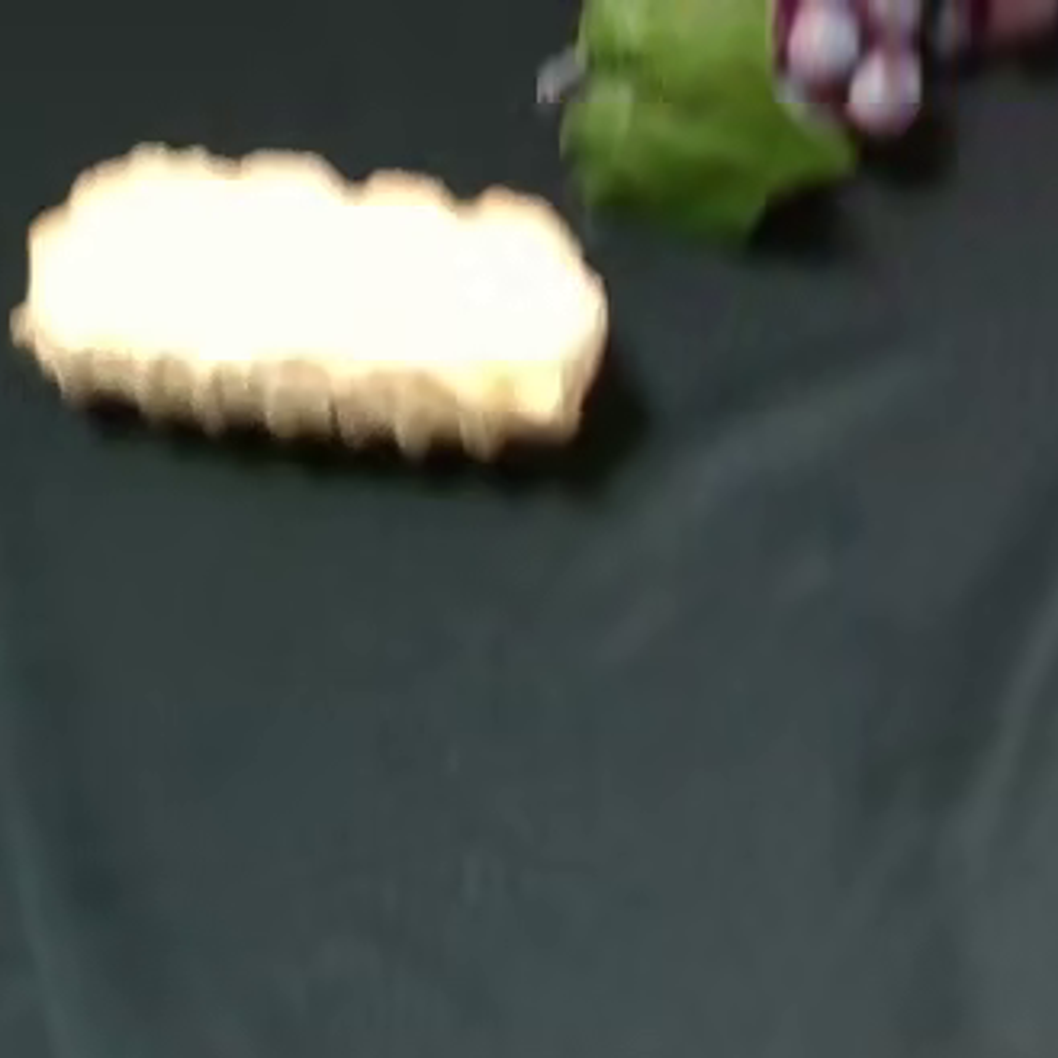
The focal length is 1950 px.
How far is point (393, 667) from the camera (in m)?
0.458
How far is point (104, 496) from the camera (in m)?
0.491
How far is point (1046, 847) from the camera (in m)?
0.421
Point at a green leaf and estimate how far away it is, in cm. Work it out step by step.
Position in the image: (683, 130)
Endpoints: (564, 118), (821, 118)
Size in the image = 821 - 564 = 257 px
Actual size: about 6.8 cm
Distance = focal length * actual size / size in the image = 1950 * 6.8 / 257 = 51.6 cm
